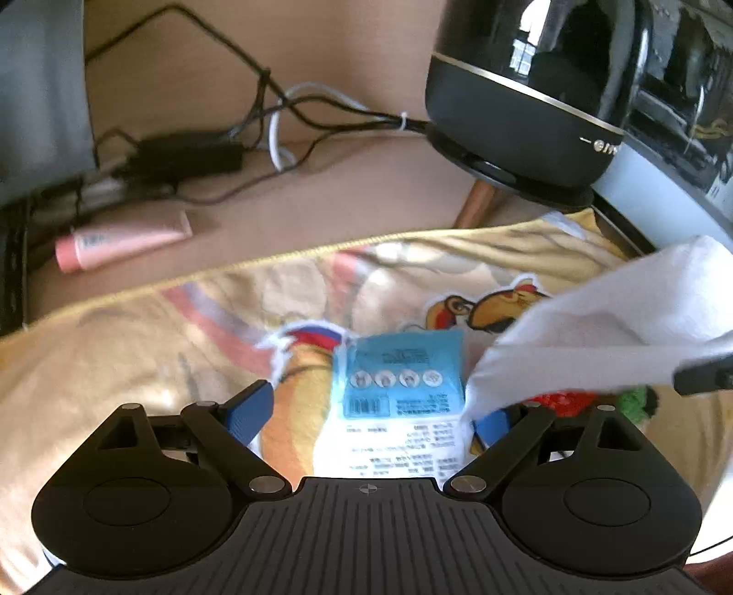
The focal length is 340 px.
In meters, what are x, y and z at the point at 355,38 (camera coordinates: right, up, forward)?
(-0.012, 0.294, 0.300)

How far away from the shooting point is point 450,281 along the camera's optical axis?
0.249 m

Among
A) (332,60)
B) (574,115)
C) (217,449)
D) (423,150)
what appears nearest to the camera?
(217,449)

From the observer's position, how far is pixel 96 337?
6.73 inches

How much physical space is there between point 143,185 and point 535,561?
36.8cm

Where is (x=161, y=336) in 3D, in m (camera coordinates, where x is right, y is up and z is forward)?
(-0.126, -0.022, 0.183)

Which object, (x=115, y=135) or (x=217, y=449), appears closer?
(x=217, y=449)

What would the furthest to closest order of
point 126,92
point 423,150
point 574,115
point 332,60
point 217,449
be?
point 423,150 > point 332,60 > point 126,92 > point 574,115 > point 217,449

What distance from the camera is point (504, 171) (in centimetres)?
26.0

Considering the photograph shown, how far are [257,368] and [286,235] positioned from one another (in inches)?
4.73

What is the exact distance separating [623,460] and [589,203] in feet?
1.027

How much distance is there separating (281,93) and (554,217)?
310 mm

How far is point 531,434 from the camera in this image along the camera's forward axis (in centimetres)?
7.6

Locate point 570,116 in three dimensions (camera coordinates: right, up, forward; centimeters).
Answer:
(15.0, 13.7, 19.3)

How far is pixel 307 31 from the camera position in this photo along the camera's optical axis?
0.276 meters

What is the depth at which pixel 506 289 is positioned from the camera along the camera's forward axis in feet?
0.824

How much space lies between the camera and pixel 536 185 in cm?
25.6

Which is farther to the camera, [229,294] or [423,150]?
[423,150]

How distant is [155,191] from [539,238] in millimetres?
377

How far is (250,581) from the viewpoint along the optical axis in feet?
0.117

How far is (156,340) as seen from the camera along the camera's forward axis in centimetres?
18.0

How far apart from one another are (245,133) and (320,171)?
3.79 inches

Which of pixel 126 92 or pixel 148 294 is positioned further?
pixel 126 92
